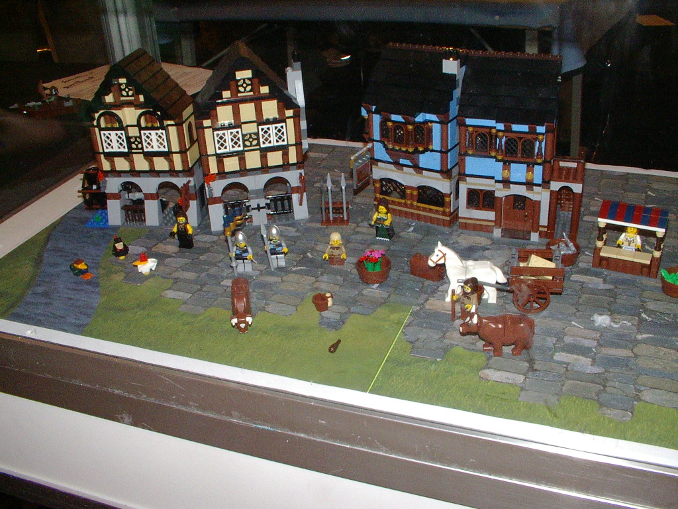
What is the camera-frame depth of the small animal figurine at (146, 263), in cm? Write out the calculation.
Edge pixels: (138, 259), (154, 270)
Actual size parallel to the image plane ≈ 2.1 cm
Apparent size = √((154 − 138)² + (270 − 259)²) = 19 px
Focal length ≈ 740 px
Depth = focal length × actual size ÷ apparent size = 740 × 2.1 ÷ 19 = 81.8 cm
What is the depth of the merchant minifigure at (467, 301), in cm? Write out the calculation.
Edge pixels: (465, 279), (465, 319)
Actual size parallel to the image plane ≈ 3.6 cm
Apparent size = 319 − 279 = 40 px
Depth = focal length × actual size ÷ apparent size = 740 × 3.6 ÷ 40 = 66.6 cm
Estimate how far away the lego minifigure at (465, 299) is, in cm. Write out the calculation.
Edge pixels: (465, 279), (465, 319)
Actual size parallel to the image plane ≈ 3.6 cm
Apparent size = 319 − 279 = 40 px
Depth = focal length × actual size ÷ apparent size = 740 × 3.6 ÷ 40 = 66.6 cm
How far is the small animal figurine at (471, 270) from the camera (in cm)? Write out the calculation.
Edge pixels: (432, 253), (506, 283)
Actual size parallel to the image plane ≈ 7.7 cm
Apparent size = √((506 − 432)² + (283 − 253)²) = 80 px
Depth = focal length × actual size ÷ apparent size = 740 × 7.7 ÷ 80 = 71.2 cm
